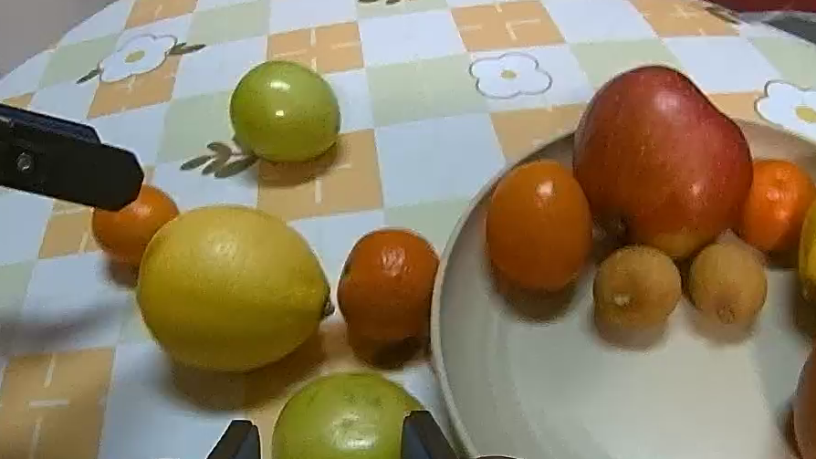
- In top-left-origin pixel coordinates, would checking whether the y of the tangerine @ <388, 287> is below the y of the green apple numerically return true?
- yes
- If you spun the picture half a turn, which of the tangerine @ <388, 287> or the green apple would sit higher in the frame?
- the green apple
